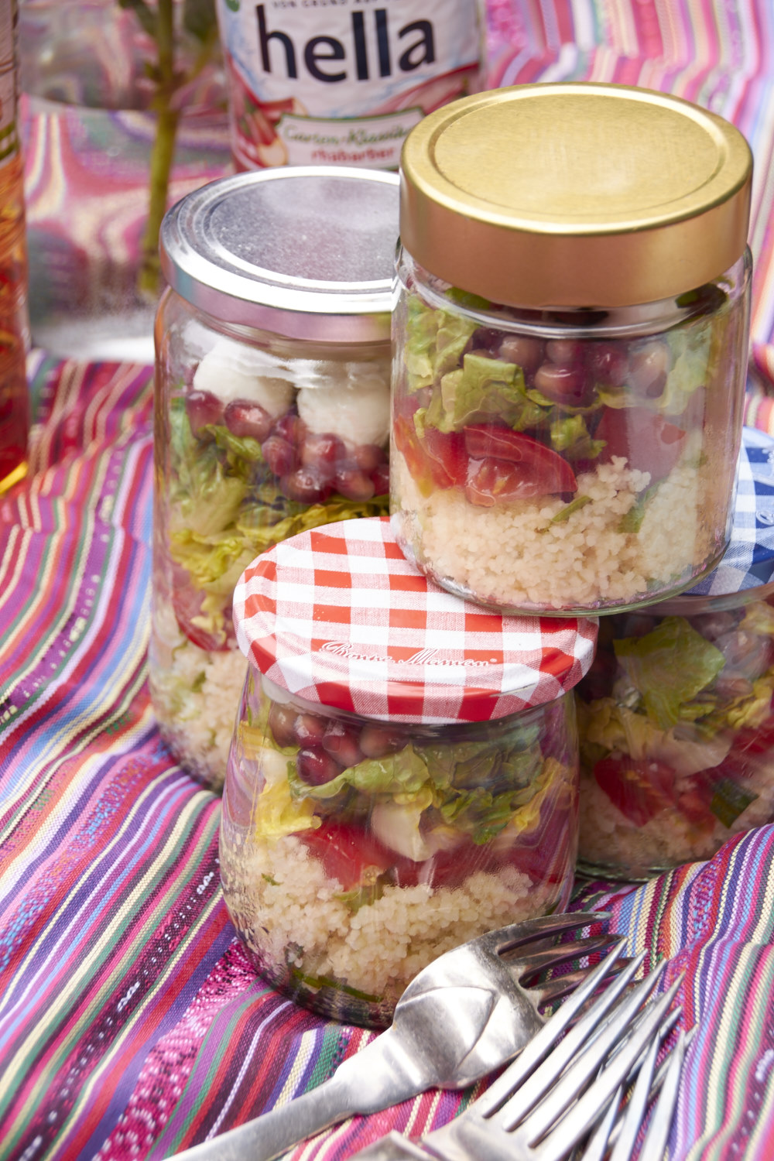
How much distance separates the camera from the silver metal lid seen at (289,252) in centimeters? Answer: 52.7 centimetres
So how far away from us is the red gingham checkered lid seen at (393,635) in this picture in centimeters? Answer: 47.6 centimetres
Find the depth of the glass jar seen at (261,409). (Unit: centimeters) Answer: 51.2 centimetres
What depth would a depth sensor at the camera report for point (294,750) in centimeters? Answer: 48.1 centimetres
